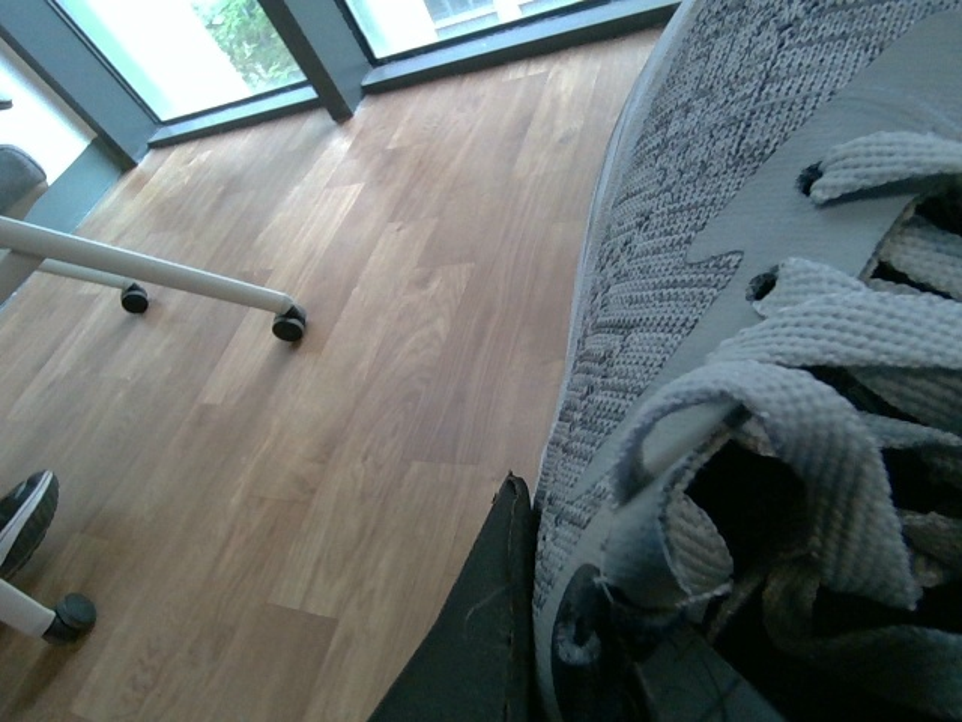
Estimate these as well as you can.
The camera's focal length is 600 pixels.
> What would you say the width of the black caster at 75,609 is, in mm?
Around 50 mm.
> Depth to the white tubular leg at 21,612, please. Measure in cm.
Around 75.0 cm.
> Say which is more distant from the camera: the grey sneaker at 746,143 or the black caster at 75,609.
The black caster.
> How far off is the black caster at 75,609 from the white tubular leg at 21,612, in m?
Around 0.064 m.
